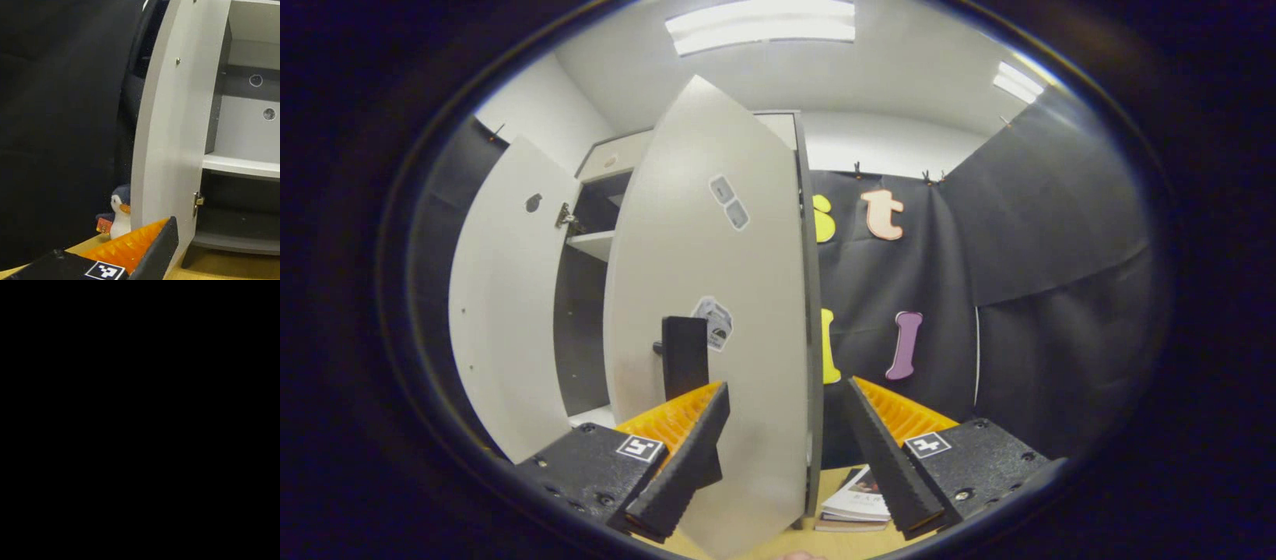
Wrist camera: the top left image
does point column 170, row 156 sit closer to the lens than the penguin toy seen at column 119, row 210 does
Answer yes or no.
yes
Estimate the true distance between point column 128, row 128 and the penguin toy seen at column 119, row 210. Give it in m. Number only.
0.528
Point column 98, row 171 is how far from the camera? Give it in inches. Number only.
38.8
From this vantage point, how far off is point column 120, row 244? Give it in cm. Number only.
11.9
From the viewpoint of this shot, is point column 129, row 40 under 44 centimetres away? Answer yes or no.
no
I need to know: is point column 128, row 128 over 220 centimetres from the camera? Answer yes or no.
no
